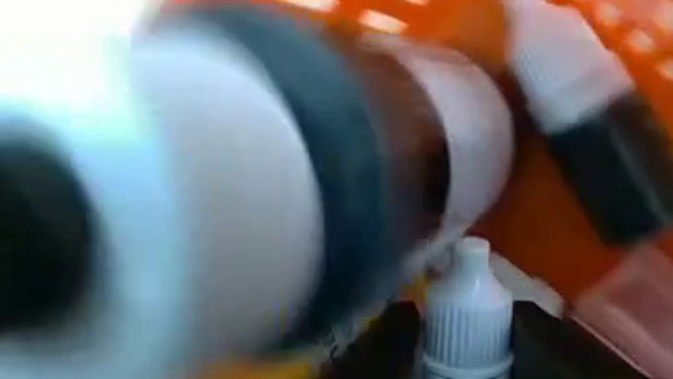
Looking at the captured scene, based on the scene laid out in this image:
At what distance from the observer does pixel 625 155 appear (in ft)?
0.364

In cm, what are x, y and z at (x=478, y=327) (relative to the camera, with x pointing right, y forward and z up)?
(2.1, 8.8, -2.1)

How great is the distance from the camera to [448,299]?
0.089 meters

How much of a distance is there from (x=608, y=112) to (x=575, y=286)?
0.038 meters

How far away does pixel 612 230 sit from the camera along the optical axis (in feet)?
0.374

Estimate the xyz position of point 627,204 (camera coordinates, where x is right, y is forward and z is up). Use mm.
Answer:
(57, 112, -3)

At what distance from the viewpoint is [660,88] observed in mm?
107

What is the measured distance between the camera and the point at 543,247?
126 mm

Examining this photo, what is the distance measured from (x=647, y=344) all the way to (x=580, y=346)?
0.053 m

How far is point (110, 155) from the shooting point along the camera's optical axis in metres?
0.053

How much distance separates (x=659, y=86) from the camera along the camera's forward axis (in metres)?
0.107

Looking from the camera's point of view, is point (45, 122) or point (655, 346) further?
point (655, 346)

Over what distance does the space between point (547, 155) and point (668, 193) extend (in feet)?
0.081

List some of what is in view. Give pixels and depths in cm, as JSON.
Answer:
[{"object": "white-capped dropper bottle", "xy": [466, 333], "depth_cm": 8.8}]

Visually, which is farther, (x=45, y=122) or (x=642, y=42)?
(x=642, y=42)

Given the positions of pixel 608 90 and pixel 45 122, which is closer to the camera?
pixel 45 122

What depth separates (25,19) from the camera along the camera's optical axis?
17.4 cm

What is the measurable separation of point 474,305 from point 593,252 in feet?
0.157
